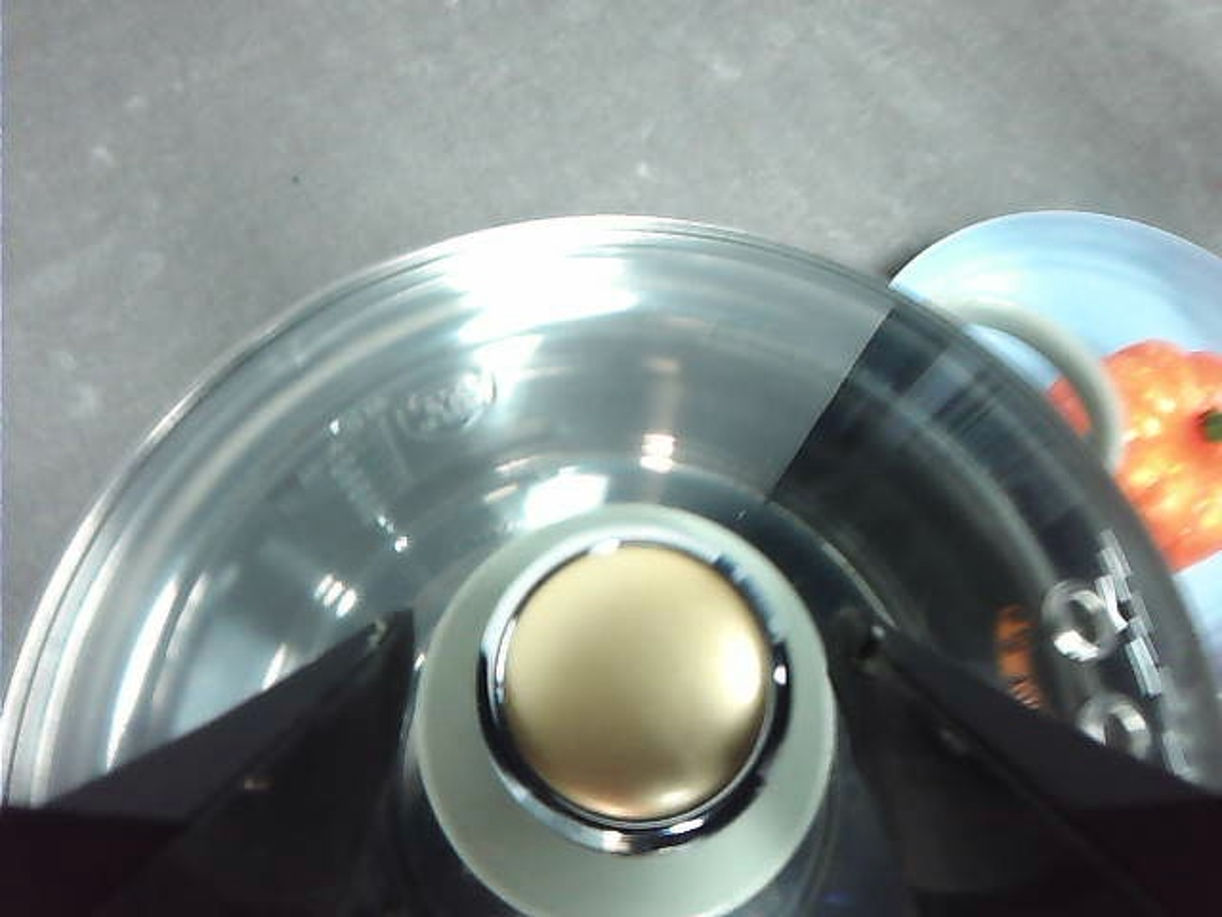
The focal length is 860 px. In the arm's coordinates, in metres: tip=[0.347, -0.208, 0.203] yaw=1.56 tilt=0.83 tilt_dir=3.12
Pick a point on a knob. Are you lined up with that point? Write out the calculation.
Knob: at (631, 690)
Going straight down, the gripper lands at: (625, 634)
Gap right in the image ~ 0.001 m
Gap up in the image ~ -0.009 m
Image right, in the arm's axes = (cos(yaw), sin(yaw)) = (cos(1.56), sin(1.56)) = (0.011, 1.000)
Image up, in the arm's axes = (-sin(yaw), cos(yaw)) = (-1.000, 0.011)
Move = gap right * image right + gap up * image up = 0.001 * (0.011, 1.000) + (-0.009) * (-1.000, 0.011) = (0.009, 0.001) m
Target = tip + move = (0.347, -0.208) + (0.009, 0.001) = (0.356, -0.207) m
Length of the move = sqrt(0.009**2 + 0.001**2) = 0.009 m
Lined up (within 0.02 m)? 0.009 < 0.02, so yes
